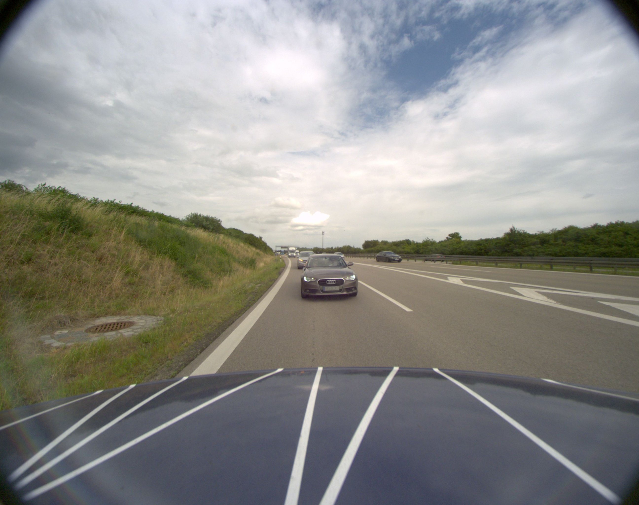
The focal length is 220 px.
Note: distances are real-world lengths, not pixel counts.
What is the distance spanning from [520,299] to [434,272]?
8871 millimetres

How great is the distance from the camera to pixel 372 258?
34.8m

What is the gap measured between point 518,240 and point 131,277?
159ft

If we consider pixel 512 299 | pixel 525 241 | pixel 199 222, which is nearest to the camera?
pixel 512 299

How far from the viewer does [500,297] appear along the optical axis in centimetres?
750

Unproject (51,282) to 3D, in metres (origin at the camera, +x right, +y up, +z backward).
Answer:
(-6.46, -0.66, -5.38)

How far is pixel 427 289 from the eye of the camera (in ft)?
30.6

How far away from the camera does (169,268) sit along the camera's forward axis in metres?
11.8

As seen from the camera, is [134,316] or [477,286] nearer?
[134,316]

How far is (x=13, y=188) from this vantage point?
38.0m

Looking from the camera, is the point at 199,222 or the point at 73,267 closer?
the point at 73,267

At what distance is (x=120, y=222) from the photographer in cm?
1215

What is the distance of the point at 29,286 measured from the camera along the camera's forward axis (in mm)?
5476

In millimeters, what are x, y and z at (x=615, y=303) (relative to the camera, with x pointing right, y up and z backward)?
(8365, -1368, -6359)

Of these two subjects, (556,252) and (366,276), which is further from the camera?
(556,252)

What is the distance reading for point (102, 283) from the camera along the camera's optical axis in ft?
24.6

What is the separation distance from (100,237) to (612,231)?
49.1m

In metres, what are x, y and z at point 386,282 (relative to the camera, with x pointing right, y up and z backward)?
(3.39, -1.42, -11.49)

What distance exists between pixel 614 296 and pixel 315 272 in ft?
31.9

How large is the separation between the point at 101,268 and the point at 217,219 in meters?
53.9

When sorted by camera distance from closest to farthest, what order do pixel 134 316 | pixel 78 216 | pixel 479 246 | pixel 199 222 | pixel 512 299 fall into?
1. pixel 134 316
2. pixel 512 299
3. pixel 78 216
4. pixel 479 246
5. pixel 199 222

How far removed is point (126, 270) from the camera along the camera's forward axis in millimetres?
8815

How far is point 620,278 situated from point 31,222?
26.1 metres
